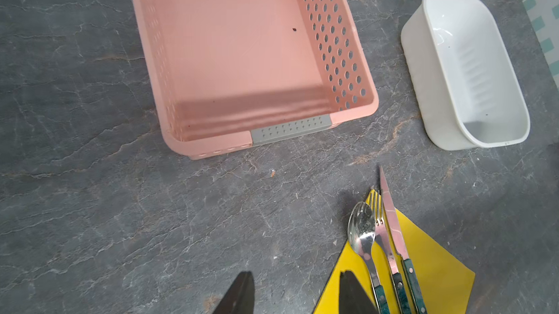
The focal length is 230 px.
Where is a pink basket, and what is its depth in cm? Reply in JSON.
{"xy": [258, 70], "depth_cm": 29.9}
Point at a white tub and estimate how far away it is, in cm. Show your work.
Location: (468, 90)
Opposite edges: (413, 83), (508, 56)
Size in pixels = √((508 - 413)² + (83 - 56)²) = 99 px
True size ≈ 17.0 cm
Distance from the camera = focal length × true size / size in pixels = 230 × 17.0 / 99 = 39.5 cm
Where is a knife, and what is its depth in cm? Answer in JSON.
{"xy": [389, 207], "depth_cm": 31.4}
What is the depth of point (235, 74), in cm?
28.8
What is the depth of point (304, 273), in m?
0.26
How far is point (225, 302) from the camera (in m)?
0.07
